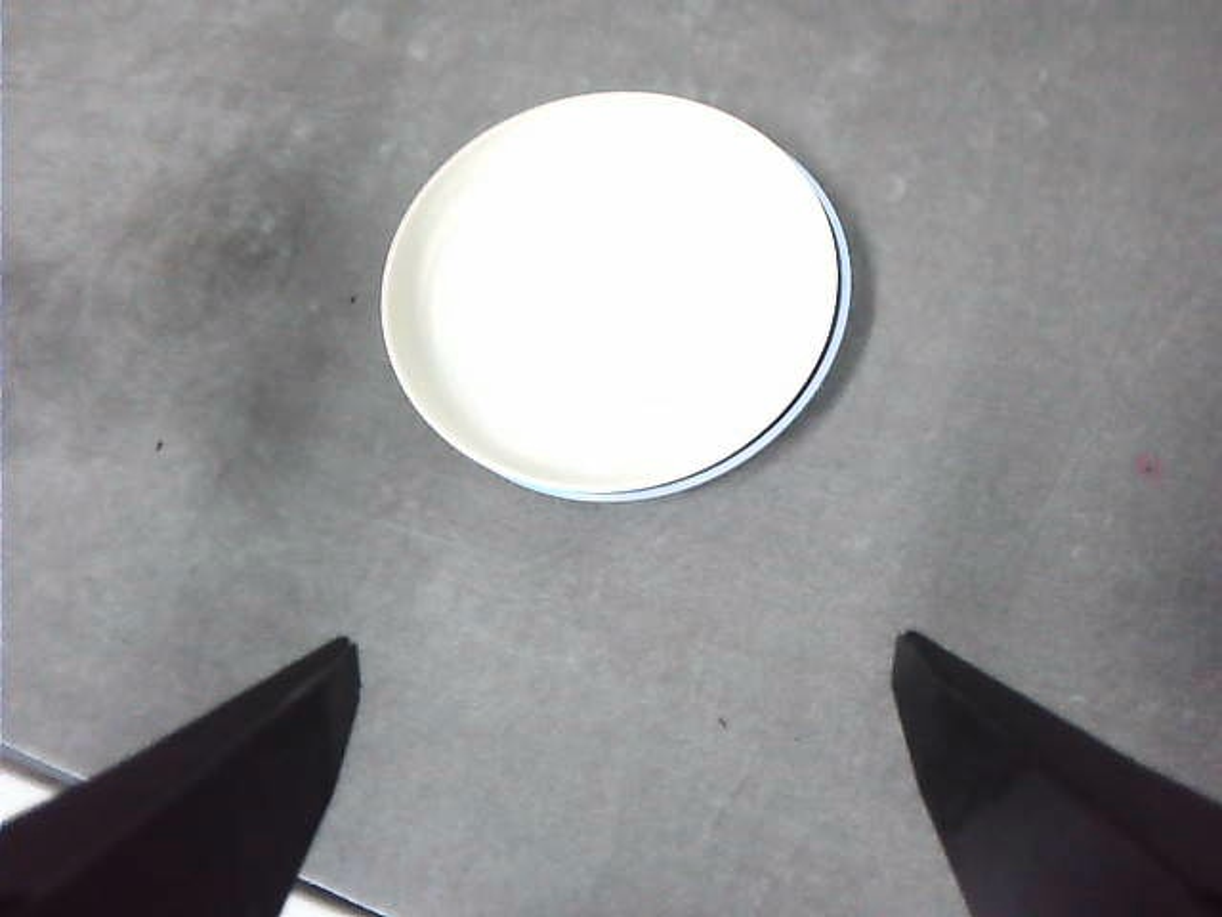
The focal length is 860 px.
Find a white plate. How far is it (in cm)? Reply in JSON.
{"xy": [611, 287], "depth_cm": 41.7}
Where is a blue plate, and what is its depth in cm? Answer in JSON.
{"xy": [839, 325], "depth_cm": 36.4}
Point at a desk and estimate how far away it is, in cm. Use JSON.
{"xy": [631, 633], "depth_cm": 35.7}
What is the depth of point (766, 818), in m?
0.32
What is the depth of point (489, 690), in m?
0.36
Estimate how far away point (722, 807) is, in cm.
32.5
